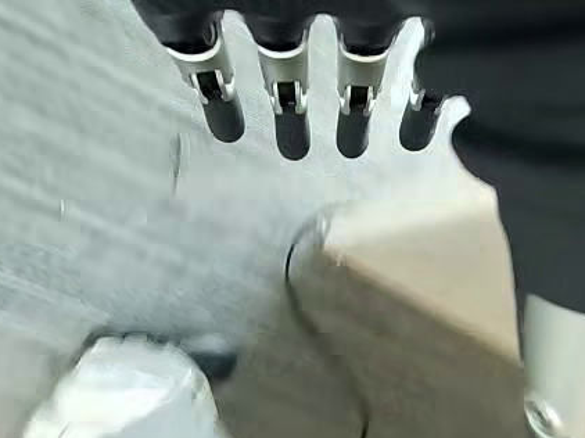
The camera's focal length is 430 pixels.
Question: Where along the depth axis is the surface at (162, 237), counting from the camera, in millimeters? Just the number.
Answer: 622

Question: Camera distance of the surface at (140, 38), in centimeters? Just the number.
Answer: 64.4

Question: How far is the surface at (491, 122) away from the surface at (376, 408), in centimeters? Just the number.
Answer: 62.8

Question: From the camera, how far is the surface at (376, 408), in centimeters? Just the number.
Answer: 61.2

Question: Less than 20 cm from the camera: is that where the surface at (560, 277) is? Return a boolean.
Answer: True

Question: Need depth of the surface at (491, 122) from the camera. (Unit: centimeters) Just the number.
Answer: 6.6

